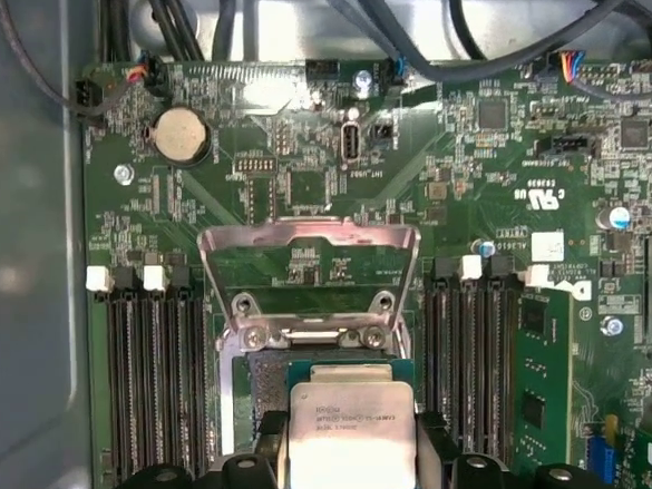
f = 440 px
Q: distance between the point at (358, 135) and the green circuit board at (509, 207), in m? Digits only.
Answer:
0.068
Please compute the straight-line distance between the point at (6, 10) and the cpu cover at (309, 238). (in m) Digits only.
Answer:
0.120
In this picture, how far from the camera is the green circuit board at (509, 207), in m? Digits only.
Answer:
0.176
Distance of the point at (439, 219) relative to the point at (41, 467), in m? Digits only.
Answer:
0.168
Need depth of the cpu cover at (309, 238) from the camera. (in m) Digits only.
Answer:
0.176
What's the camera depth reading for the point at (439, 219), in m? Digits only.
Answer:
0.176
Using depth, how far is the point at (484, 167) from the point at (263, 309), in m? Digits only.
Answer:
0.104
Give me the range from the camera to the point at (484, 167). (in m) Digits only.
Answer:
0.176
